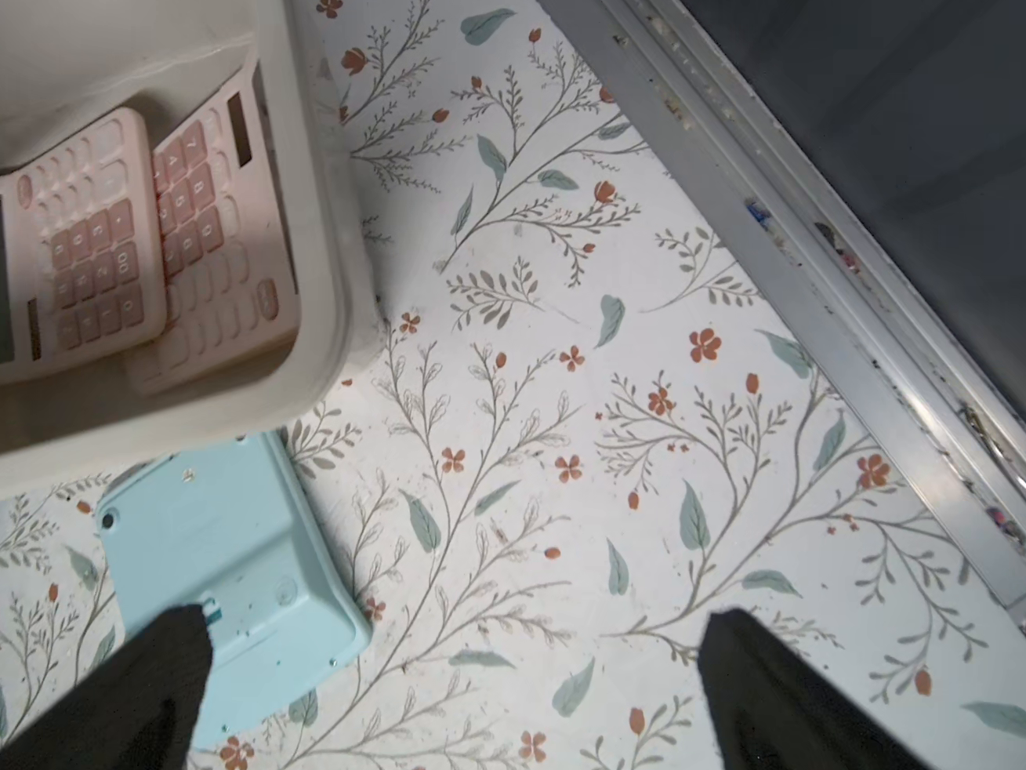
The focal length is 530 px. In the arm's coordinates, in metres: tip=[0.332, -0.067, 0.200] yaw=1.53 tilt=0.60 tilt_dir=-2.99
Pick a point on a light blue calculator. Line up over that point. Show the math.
Light blue calculator: at (212, 542)
Going straight down, the gripper lands at: (510, 482)
Offset right in the picture ≈ -0.163 m
Offset up in the picture ≈ -0.032 m
Picture right, in the arm's axes = (cos(yaw), sin(yaw)) = (cos(1.53), sin(1.53)) = (0.041, 0.999)
Picture up, in the arm's axes = (-sin(yaw), cos(yaw)) = (-0.999, 0.041)
Move = offset right · picture right + offset up · picture up = -0.163 · (0.041, 0.999) + (-0.032) · (-0.999, 0.041) = (0.025, -0.164) m
Goal = tip + move = (0.332, -0.067) + (0.025, -0.164) = (0.357, -0.231) m
Distance to move = √(0.025² + (-0.164)²) = 0.166 m
Already lined up (within 0.02 m)? 0.166 ≥ 0.02, so no
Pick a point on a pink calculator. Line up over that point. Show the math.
Pink calculator: at (56, 228)
Going straight down, the gripper lands at: (510, 482)
Offset right in the picture ≈ -0.258 m
Offset up in the picture ≈ 0.132 m
Picture right, in the arm's axes = (cos(yaw), sin(yaw)) = (cos(1.53), sin(1.53)) = (0.041, 0.999)
Picture up, in the arm's axes = (-sin(yaw), cos(yaw)) = (-0.999, 0.041)
Move = offset right · picture right + offset up · picture up = -0.258 · (0.041, 0.999) + 0.132 · (-0.999, 0.041) = (-0.142, -0.252) m
Goal = tip + move = (0.332, -0.067) + (-0.142, -0.252) = (0.190, -0.319) m
Distance to move = √((-0.142)² + (-0.252)²) = 0.289 m
Already lined up (within 0.02 m)? 0.289 ≥ 0.02, so no
